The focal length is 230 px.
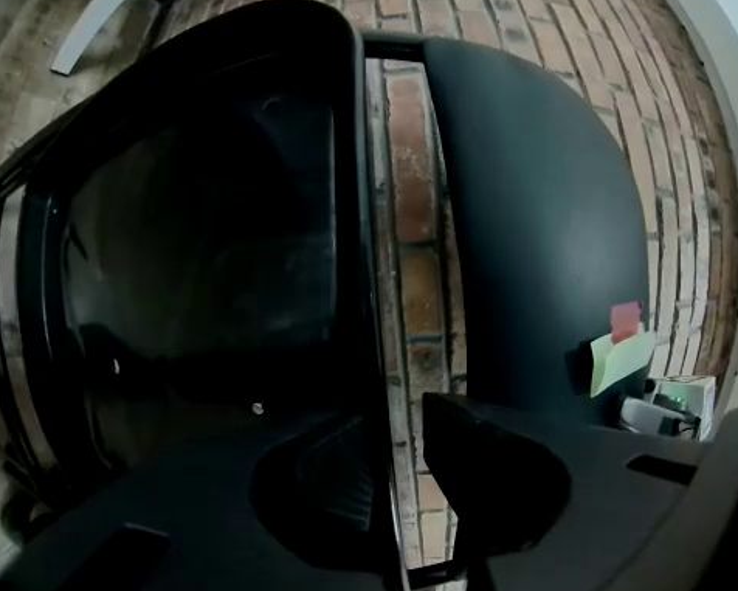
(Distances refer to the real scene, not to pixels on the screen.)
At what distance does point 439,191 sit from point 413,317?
15.6 centimetres

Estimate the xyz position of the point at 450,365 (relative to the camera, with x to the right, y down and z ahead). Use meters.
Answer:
(0.103, 0.092, 0.285)

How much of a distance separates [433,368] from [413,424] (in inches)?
3.78

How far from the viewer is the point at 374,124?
0.829ft

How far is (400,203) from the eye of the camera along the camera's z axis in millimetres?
264

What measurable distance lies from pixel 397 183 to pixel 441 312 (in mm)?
166

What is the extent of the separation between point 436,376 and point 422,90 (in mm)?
374

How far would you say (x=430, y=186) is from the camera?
0.253 meters

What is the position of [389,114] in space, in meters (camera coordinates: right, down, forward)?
(0.020, -0.228, 0.246)

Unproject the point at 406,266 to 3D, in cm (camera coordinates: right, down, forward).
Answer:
(4.5, -3.5, 27.5)

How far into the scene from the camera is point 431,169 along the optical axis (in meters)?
0.248

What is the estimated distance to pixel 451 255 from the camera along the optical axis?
0.261 m

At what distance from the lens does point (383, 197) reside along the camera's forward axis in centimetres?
26.7

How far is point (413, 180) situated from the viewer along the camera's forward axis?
25.6cm

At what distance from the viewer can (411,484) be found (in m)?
0.337

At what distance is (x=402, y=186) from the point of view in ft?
0.853
